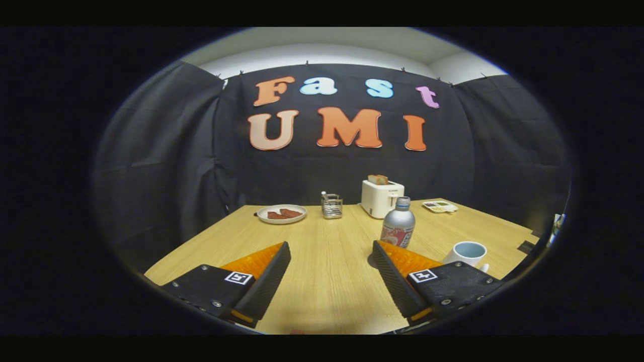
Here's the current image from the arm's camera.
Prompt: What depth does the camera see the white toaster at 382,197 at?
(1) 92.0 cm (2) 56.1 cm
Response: 2

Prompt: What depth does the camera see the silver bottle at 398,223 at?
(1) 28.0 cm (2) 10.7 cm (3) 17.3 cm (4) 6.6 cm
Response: 1

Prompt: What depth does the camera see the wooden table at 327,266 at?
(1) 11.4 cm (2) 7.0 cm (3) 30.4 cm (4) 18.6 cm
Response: 3

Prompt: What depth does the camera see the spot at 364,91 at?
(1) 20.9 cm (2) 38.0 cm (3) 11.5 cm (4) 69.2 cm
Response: 4

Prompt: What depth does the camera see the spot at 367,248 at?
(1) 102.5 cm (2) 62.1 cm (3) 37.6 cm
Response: 3

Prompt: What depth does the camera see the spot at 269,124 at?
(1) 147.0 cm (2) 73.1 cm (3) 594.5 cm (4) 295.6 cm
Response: 2

